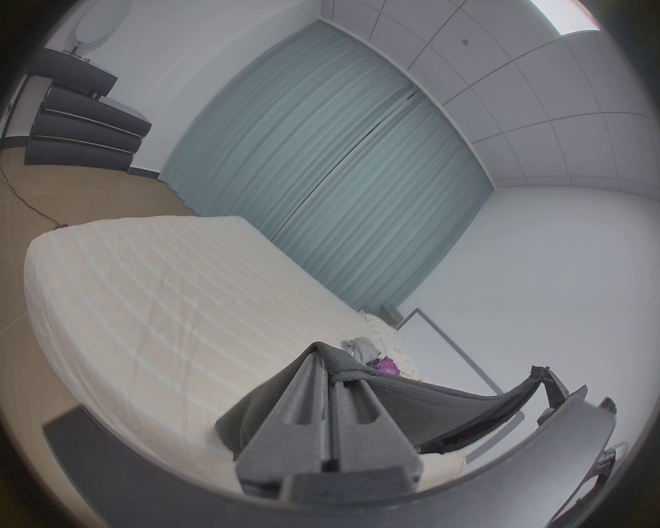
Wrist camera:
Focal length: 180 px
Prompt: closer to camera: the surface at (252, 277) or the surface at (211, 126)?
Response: The surface at (252, 277)

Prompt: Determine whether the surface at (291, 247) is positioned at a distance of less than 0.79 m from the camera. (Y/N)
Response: N

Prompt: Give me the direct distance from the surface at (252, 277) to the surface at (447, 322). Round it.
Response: 1.7 m

